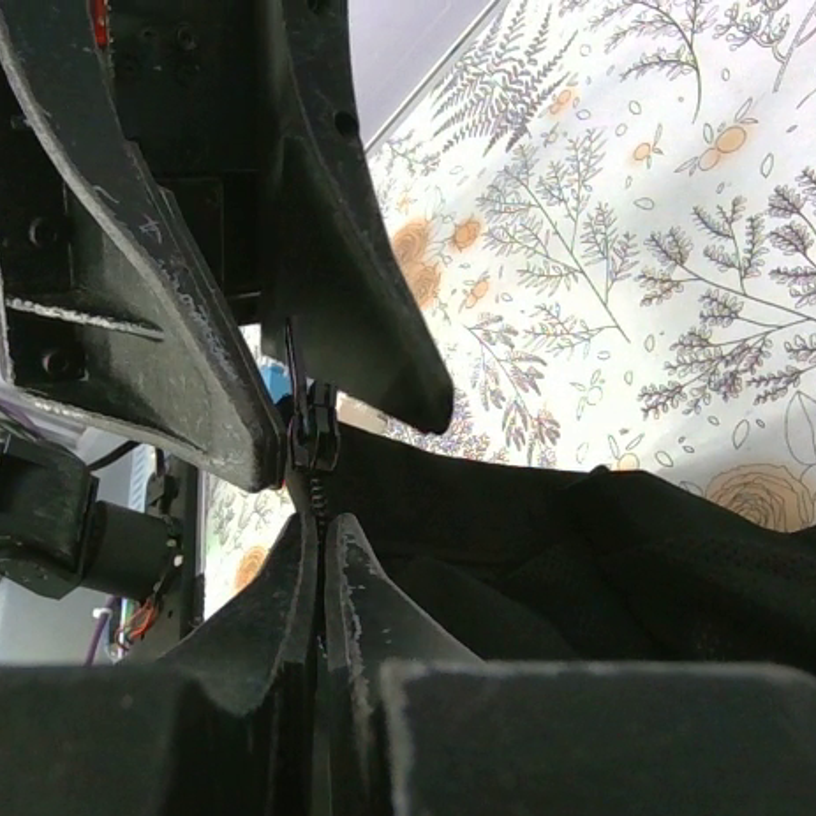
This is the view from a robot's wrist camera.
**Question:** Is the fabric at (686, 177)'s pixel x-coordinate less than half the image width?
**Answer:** no

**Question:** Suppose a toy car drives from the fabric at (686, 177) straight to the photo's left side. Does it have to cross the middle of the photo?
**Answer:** yes

